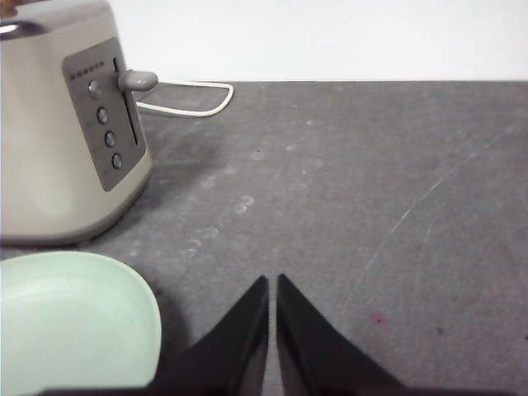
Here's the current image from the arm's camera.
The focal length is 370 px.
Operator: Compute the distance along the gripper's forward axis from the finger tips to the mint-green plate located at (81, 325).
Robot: 10.3 centimeters
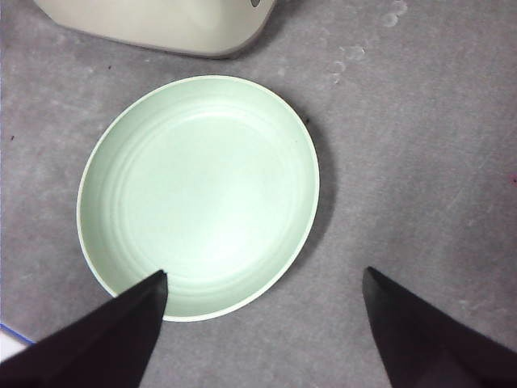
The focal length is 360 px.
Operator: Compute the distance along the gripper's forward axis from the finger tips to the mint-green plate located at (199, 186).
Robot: 18.8 centimeters
